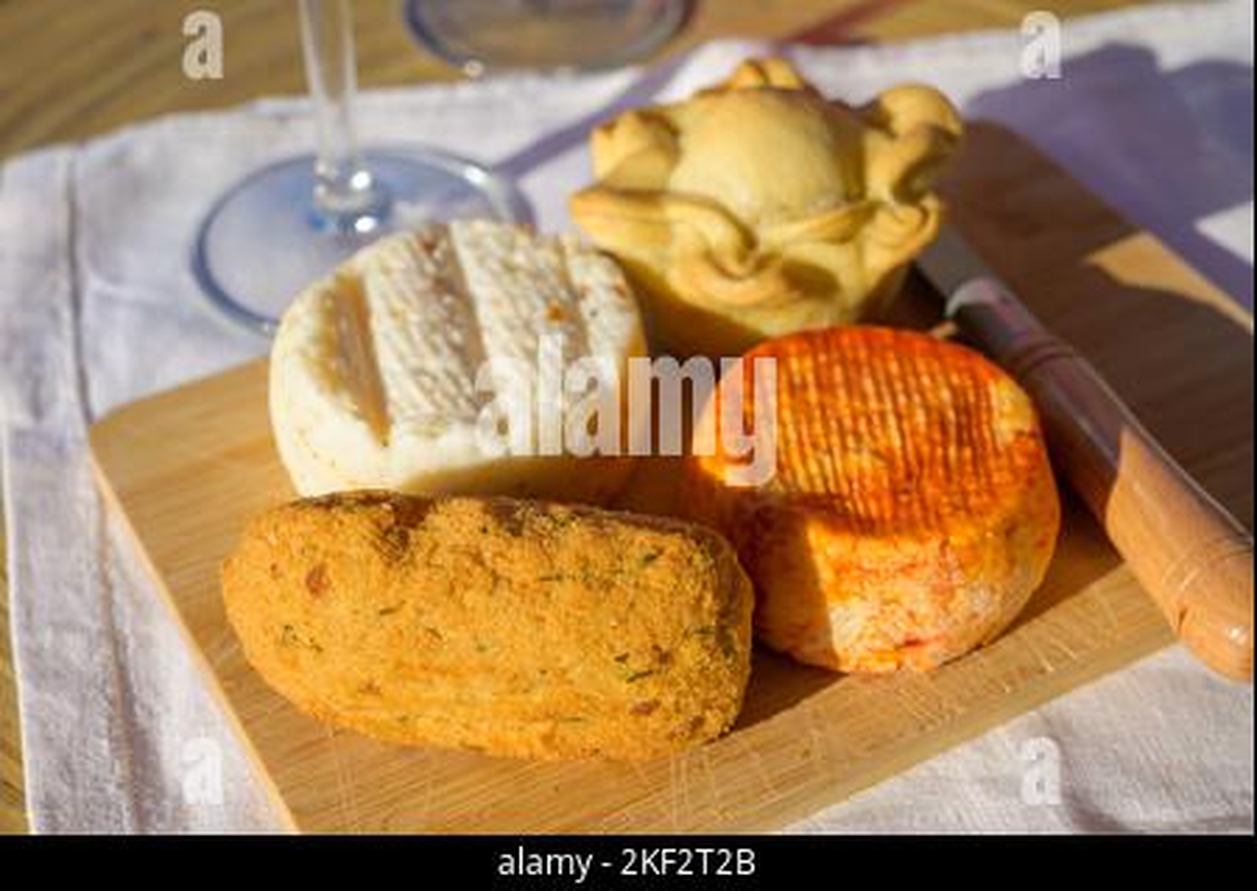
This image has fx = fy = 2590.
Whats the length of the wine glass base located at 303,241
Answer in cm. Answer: around 7.3 centimeters
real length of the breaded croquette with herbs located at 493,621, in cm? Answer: Estimated 8.9 centimeters.
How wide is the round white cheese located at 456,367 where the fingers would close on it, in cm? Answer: About 7.0 centimeters, judging by the image.
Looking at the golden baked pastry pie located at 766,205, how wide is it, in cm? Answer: 7.2 centimeters or so.
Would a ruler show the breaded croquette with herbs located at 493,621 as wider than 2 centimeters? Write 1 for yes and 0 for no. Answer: 1
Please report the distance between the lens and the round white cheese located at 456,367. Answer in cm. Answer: 48.0 centimeters from the camera.
